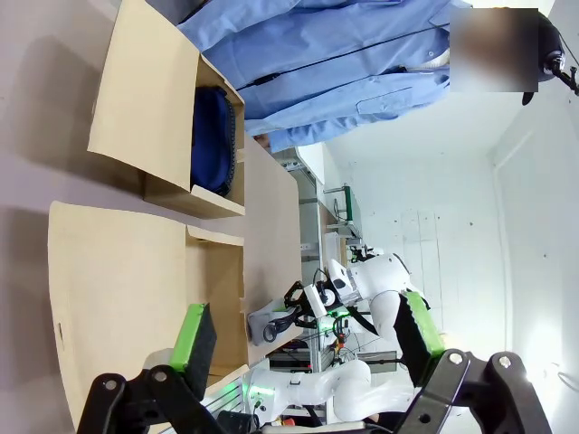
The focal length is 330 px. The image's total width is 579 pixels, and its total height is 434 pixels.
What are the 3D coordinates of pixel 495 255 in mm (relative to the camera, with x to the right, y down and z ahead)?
(2477, 404, 3401)

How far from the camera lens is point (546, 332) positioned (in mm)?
2352

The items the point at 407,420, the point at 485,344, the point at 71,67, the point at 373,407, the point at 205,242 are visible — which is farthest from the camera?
the point at 485,344

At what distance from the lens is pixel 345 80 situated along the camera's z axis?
0.790 metres

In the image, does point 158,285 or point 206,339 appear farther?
point 158,285

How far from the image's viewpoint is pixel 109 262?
288mm

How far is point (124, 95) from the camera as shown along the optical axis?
298mm

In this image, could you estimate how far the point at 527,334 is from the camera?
271.4 centimetres

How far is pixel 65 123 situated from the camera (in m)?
0.314

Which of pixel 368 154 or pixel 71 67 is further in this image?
pixel 368 154

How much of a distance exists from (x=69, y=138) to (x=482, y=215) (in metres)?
4.144

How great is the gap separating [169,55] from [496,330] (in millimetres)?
4177

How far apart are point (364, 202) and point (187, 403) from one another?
13.300 ft

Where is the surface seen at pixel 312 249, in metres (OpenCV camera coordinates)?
(0.151, 0.178, 2.129)

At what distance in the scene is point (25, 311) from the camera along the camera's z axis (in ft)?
0.813

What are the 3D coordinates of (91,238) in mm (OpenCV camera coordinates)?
(-186, 15, 271)

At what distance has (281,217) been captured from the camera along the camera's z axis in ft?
3.500

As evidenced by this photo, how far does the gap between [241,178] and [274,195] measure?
39.3cm

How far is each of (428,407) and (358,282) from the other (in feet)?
2.369

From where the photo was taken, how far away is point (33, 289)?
0.863 ft

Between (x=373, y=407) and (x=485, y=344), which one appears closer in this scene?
(x=373, y=407)

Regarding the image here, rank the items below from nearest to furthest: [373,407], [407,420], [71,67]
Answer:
[407,420] < [71,67] < [373,407]

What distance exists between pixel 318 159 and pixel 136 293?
62.49 inches
